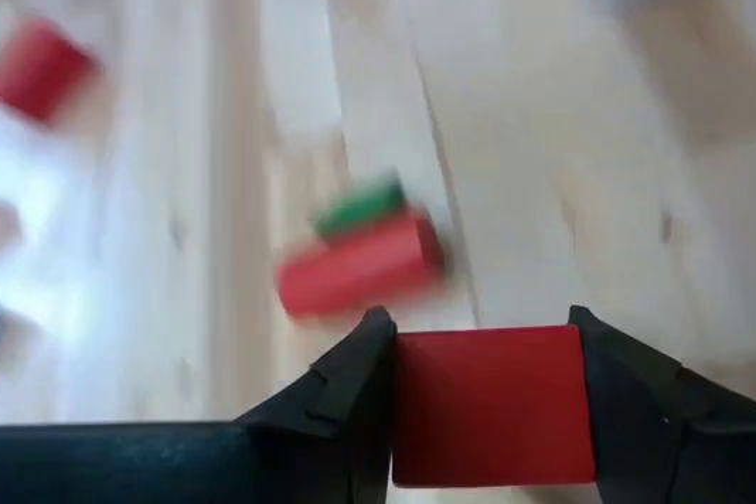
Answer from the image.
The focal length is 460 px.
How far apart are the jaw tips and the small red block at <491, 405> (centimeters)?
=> 2.9 cm
